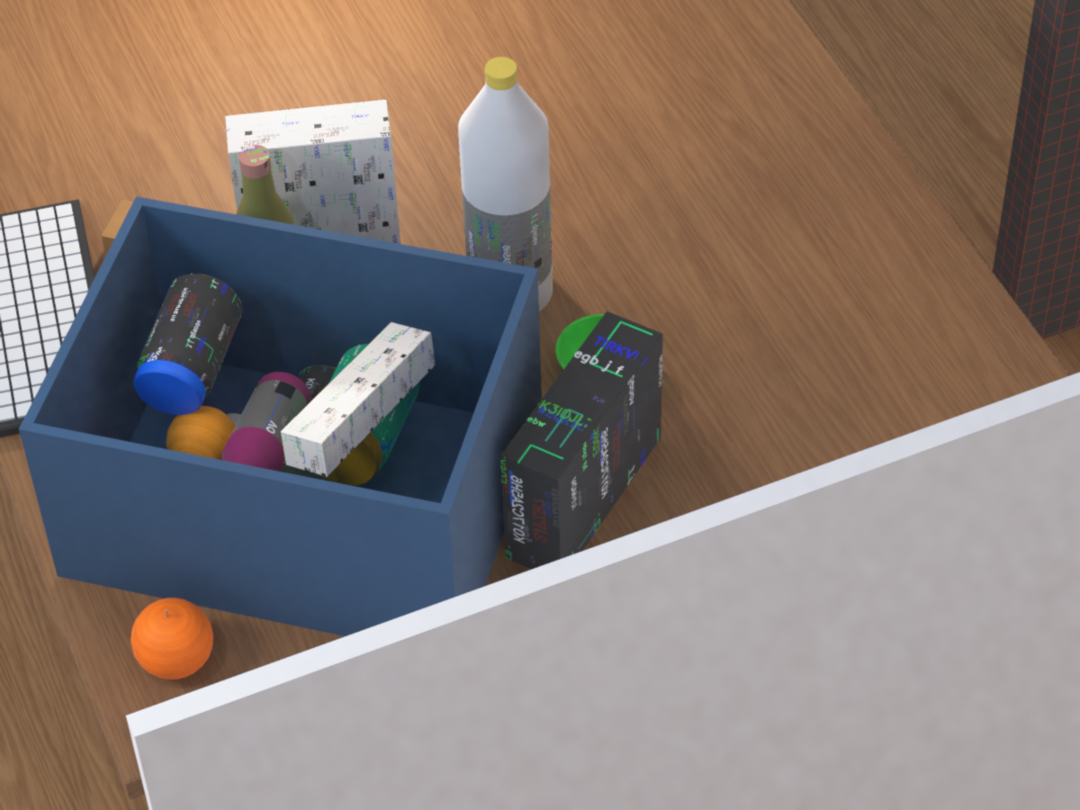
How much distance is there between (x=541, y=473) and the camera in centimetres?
245.8

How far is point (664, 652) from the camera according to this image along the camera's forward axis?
7.163ft

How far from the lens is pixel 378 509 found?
236.9cm

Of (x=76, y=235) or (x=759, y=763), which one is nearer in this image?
(x=759, y=763)

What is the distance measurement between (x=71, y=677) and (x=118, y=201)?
0.947 metres

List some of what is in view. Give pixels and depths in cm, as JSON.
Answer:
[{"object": "bottle", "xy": [507, 176], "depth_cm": 262.9}, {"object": "box", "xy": [582, 443], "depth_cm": 247.7}]

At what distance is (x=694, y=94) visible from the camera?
3.000m

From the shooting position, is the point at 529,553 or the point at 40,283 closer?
the point at 529,553

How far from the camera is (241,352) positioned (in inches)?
107.45

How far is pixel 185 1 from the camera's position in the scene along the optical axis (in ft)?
10.228

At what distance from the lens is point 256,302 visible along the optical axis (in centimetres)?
266.3

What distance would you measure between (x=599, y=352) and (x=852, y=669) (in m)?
0.413

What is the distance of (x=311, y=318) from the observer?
2659 millimetres

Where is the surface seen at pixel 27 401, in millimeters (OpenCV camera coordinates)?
(-513, -3, 2711)

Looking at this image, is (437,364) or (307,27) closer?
(437,364)

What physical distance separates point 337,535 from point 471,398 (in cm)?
32.1

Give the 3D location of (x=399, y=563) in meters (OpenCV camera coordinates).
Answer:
(-0.126, 0.142, 2.423)

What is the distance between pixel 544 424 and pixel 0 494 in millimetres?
1555
